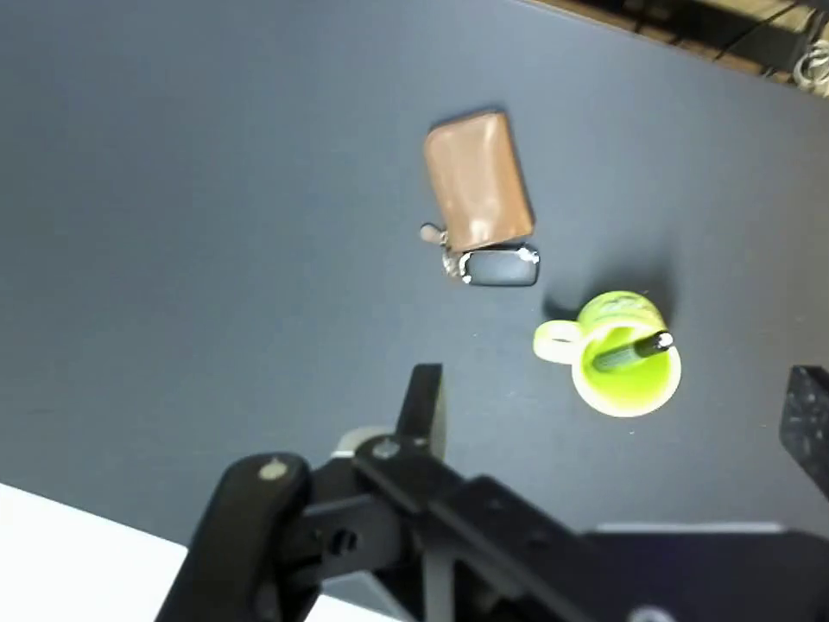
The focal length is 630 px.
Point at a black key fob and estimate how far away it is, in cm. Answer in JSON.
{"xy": [501, 267], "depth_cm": 60.0}
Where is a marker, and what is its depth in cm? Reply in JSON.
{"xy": [635, 351], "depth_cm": 52.5}
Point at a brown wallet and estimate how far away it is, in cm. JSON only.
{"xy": [479, 176], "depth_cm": 56.2}
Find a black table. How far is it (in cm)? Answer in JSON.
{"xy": [204, 260], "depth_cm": 64.3}
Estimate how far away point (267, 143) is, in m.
0.597
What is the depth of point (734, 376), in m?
0.623
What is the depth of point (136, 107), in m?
0.599
